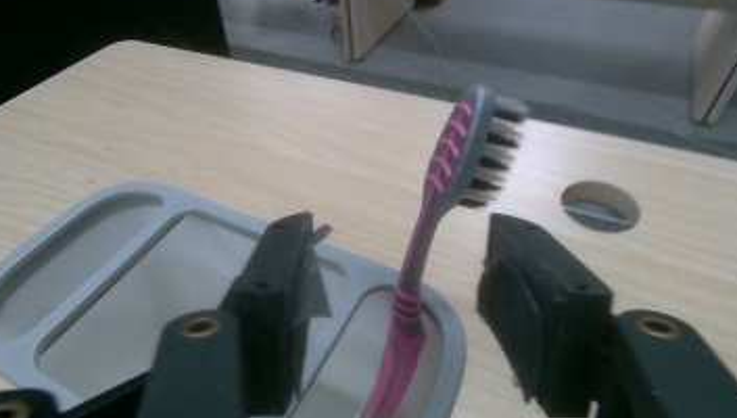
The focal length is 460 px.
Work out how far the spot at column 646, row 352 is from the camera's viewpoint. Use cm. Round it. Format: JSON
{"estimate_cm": 6}
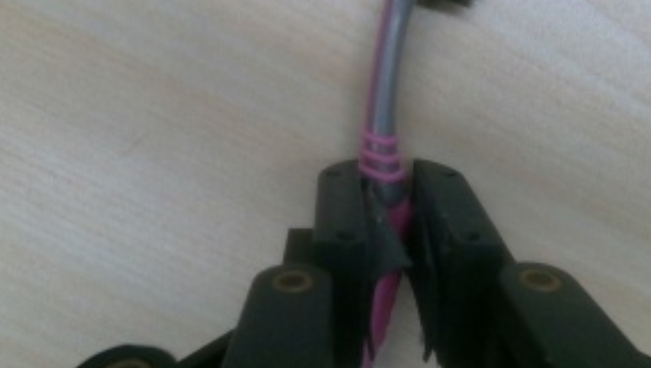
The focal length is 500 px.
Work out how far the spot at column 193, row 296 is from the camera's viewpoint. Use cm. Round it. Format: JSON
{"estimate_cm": 13}
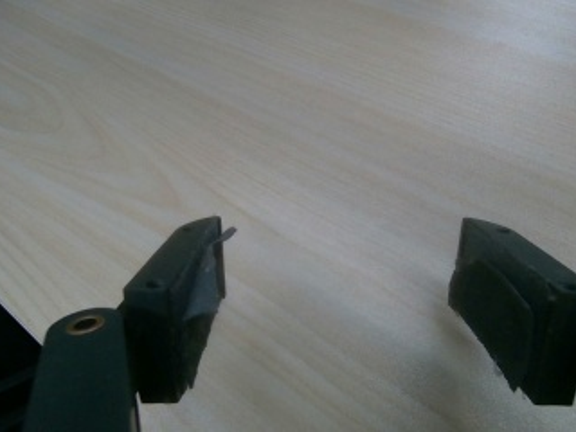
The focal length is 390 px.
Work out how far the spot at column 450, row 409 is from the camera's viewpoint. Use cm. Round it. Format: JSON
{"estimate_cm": 10}
